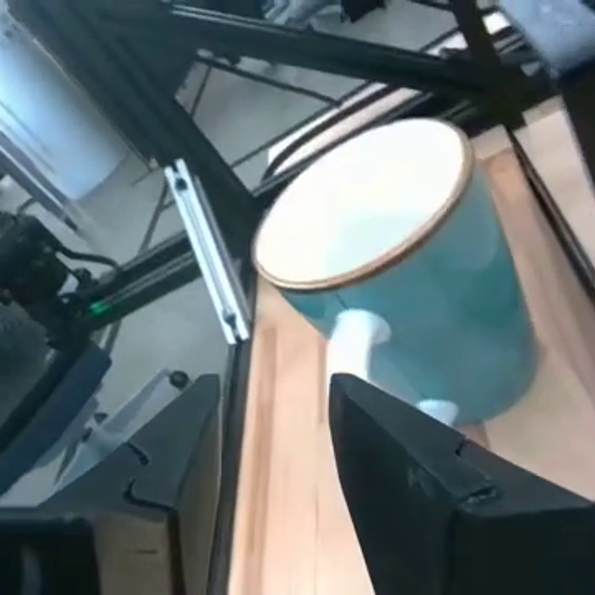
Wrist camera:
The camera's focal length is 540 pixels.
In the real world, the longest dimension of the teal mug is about 5.4 in.
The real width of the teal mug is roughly 3.1 in.
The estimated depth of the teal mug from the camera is 7.4 in.
